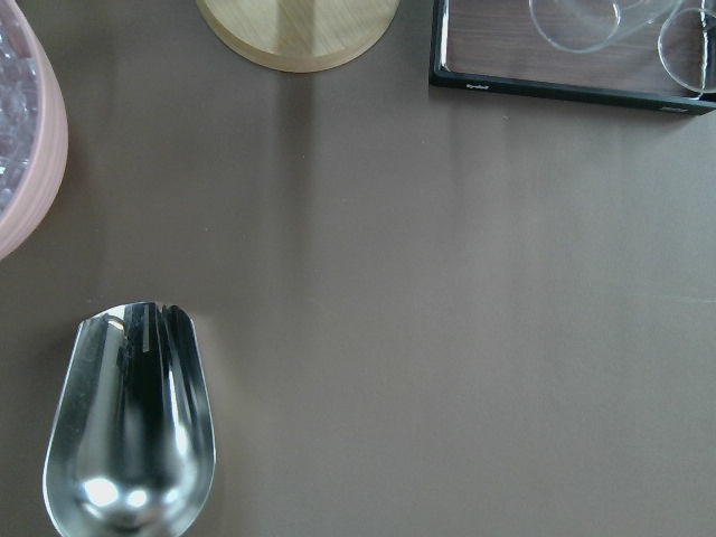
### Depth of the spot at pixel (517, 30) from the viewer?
Roughly 36.8 cm.

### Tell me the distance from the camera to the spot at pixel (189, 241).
I'd estimate 34.4 cm.

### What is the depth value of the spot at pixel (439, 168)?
I'd estimate 36.1 cm.

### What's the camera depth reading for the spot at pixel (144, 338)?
Estimated at 32.3 cm.

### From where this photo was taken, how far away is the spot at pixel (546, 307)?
I'd say 35.9 cm.

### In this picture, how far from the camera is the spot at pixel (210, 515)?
The spot at pixel (210, 515) sits about 33.0 cm away.

